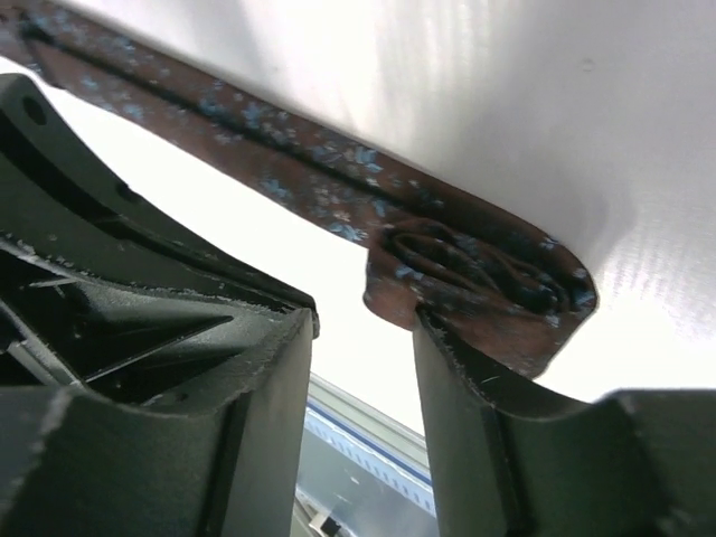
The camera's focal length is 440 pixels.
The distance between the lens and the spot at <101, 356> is 151 mm.
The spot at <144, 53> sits 246 mm from the camera.
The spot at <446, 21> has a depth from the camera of 134 mm.
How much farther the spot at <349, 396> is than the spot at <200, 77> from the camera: 142 mm.
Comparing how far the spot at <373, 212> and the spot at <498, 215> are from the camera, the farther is the spot at <373, 212>.
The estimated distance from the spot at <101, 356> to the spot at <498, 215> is 147 mm.
